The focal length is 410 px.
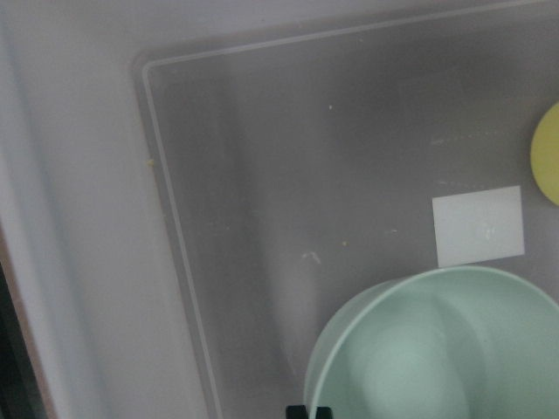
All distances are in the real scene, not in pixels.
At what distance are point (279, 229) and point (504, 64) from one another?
13.2 centimetres

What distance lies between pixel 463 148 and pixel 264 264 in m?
0.11

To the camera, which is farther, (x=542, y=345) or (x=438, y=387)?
(x=438, y=387)

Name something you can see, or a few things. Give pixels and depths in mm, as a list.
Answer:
- mint-green bowl (437, 350): 199 mm

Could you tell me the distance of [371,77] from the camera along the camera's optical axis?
0.614 feet

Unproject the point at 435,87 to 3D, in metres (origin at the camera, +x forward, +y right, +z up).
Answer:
(0.190, 0.073, 0.058)

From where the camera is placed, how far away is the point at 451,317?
196 mm

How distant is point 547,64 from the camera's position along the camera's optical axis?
0.19m

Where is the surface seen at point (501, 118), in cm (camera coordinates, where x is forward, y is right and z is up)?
(19.4, 10.6, 4.5)

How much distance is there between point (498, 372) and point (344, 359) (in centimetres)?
7.2

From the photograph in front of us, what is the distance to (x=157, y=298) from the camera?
7.51 inches

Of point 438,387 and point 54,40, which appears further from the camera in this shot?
point 438,387

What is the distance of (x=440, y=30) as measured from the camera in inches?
7.37

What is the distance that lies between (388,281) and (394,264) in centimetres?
1.0

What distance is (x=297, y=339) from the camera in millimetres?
199

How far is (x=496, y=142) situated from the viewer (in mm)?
195

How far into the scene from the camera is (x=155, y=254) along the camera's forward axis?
188 mm
